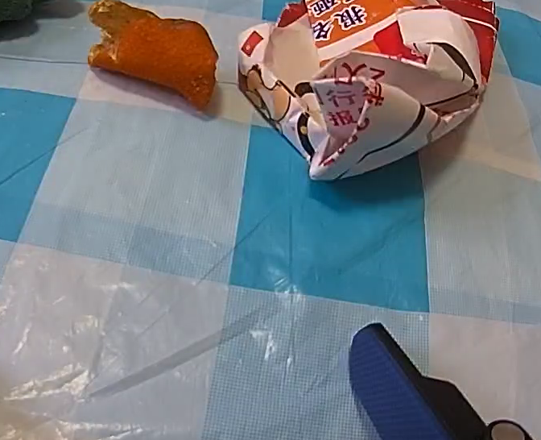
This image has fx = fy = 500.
Operator: Tell me how far into the scene pixel column 214, row 248 sits, measured from the camera.
Robot: 12.8 centimetres
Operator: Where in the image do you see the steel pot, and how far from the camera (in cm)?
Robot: No steel pot in view
Operator: Give the pixel coordinates of a peel chunk.
Robot: column 156, row 50
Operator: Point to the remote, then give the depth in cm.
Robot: Not in frame
Operator: please estimate depth for pixel column 415, row 294
Robot: 13.2 centimetres
